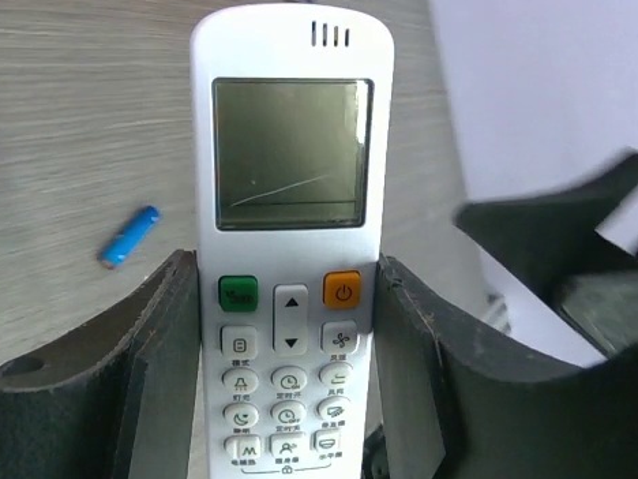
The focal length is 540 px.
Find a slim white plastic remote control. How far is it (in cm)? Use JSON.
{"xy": [291, 79], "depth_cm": 11.8}
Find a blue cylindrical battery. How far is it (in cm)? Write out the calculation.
Position in the image: (124, 243)
Edges: (103, 265), (156, 209)
Span in the image = sqrt((156 - 103)**2 + (265 - 209)**2) = 77 px
True span ~ 4.4 cm
Distance = focal length * true span / span in the image = 540 * 4.4 / 77 = 30.9 cm
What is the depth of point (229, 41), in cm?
11.3
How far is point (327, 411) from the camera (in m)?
0.15
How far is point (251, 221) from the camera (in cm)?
12.7
